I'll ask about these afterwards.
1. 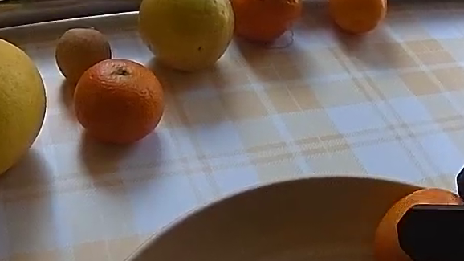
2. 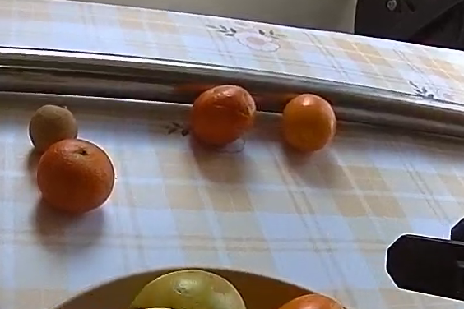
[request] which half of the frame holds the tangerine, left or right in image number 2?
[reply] Left
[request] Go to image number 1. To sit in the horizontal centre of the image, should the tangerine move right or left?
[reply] Right
